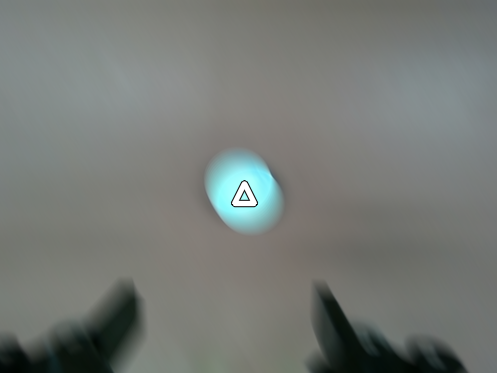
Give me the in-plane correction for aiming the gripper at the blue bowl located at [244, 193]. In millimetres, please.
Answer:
Right by 3 millimeters; up by 1 millimeter
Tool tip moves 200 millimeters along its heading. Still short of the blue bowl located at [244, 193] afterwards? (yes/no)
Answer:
Yes
